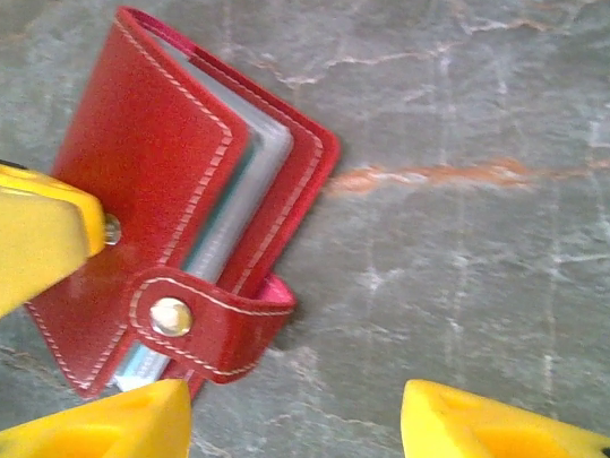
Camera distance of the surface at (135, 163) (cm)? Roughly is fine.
It's roughly 12 centimeters from the lens.
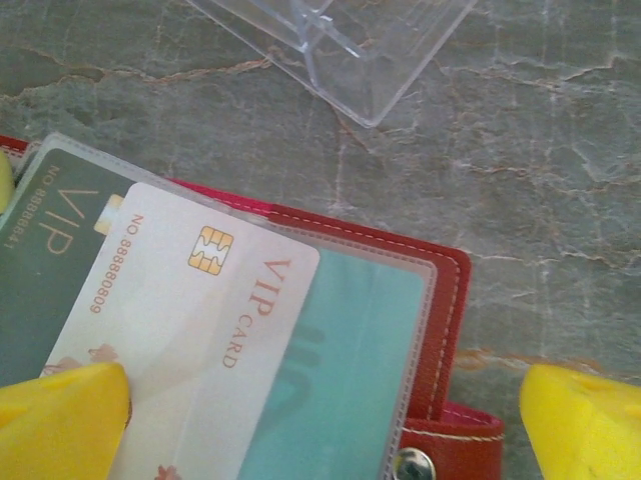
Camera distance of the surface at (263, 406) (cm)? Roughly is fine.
It's roughly 9 centimeters from the lens.
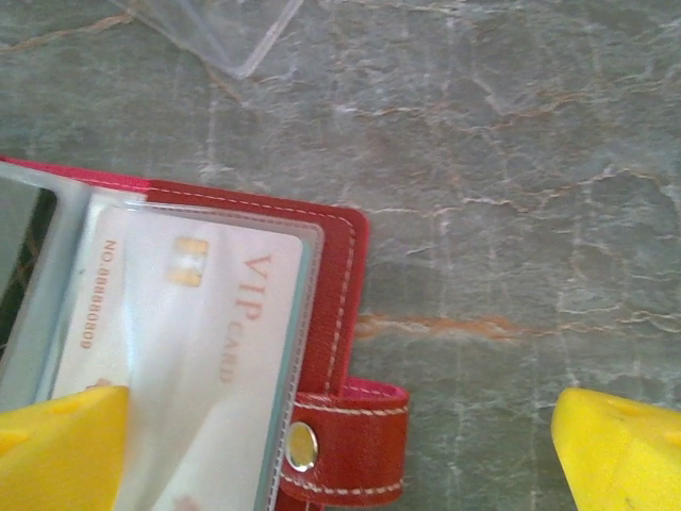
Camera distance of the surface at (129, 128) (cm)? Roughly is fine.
It's roughly 11 centimeters from the lens.
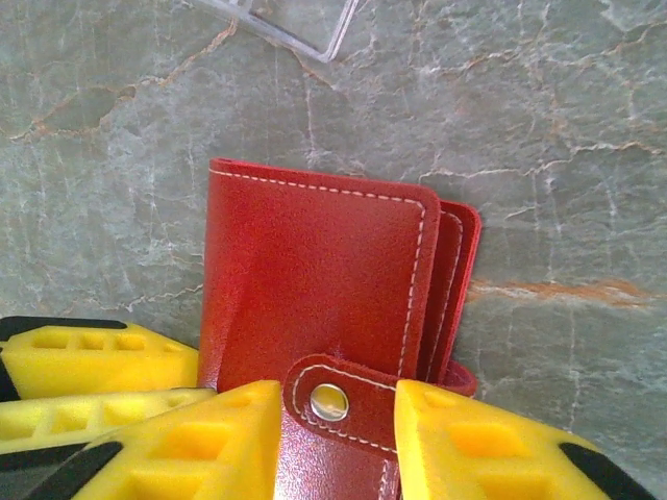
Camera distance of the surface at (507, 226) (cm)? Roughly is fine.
It's roughly 10 centimeters from the lens.
